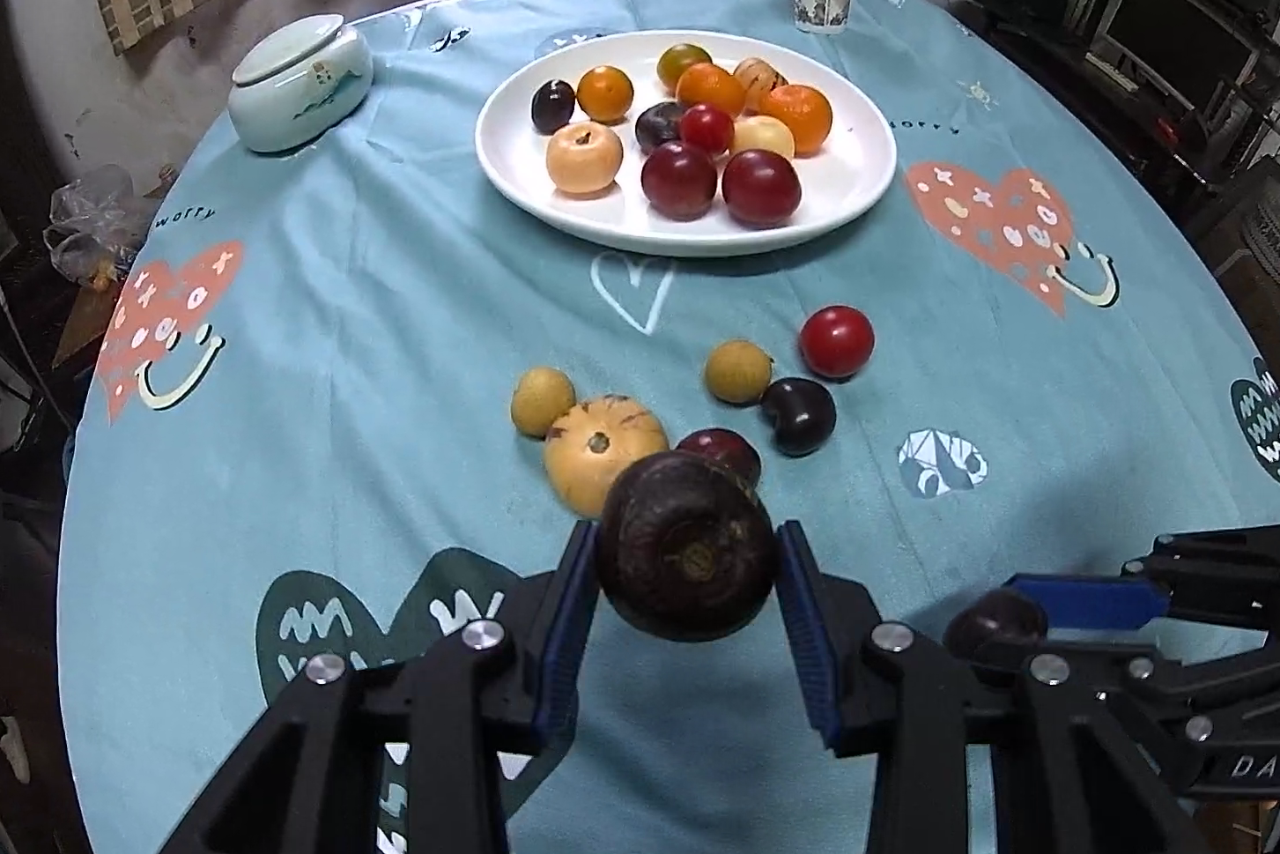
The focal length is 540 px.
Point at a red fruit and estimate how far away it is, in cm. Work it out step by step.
Pixel: (839, 339)
Opposite edges: (811, 316), (862, 366)
Span in pixels = √((862 − 811)² + (366 − 316)²) = 71 px
Actual span ≈ 3.1 cm
Distance from the camera = focal length × actual span / span in pixels = 540 × 3.1 / 71 = 23.6 cm
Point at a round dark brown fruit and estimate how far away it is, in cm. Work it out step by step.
Pixel: (687, 558)
Opposite edges: (687, 453), (687, 641)
Span in pixels = 641 − 453 = 188 px
Actual span ≈ 4.1 cm
Distance from the camera = focal length × actual span / span in pixels = 540 × 4.1 / 188 = 11.8 cm
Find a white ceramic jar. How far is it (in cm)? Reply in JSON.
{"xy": [300, 80], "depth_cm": 27.8}
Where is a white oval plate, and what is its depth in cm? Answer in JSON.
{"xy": [854, 167], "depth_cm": 29.8}
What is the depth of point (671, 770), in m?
0.150
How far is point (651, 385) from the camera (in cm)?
22.7
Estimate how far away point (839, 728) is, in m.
0.063
